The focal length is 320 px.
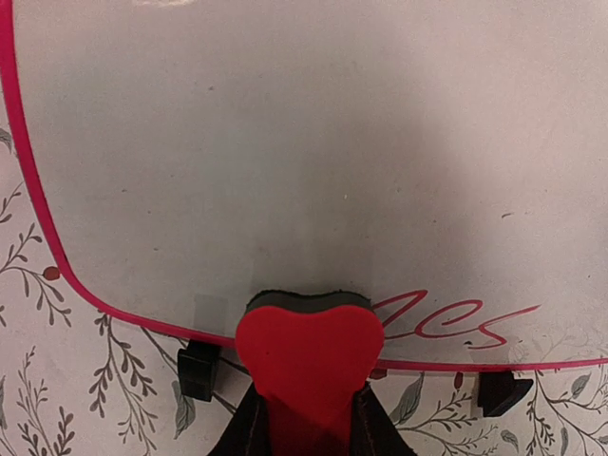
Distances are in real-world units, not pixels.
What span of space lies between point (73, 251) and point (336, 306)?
0.084 m

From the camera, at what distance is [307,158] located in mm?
61

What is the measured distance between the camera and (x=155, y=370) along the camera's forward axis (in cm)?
12.3

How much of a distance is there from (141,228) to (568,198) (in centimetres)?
11.1

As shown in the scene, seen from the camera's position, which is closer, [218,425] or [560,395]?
[218,425]

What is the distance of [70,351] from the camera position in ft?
0.380

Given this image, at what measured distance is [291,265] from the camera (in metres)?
0.083

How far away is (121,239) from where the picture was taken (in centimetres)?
8.0

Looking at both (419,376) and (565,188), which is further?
(419,376)

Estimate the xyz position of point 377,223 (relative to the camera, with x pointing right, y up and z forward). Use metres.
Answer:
(0.016, 0.001, 0.072)

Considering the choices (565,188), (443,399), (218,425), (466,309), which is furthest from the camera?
(443,399)

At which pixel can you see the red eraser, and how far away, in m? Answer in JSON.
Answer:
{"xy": [309, 347], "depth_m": 0.080}

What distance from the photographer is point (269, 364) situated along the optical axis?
0.079m

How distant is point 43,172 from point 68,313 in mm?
91

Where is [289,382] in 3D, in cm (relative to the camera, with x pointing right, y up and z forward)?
(-0.4, -4.1, 7.9)

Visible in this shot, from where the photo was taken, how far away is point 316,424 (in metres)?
0.080

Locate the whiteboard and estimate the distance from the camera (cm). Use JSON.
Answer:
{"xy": [286, 171], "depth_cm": 6.4}

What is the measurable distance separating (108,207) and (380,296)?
79mm

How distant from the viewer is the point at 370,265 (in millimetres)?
82
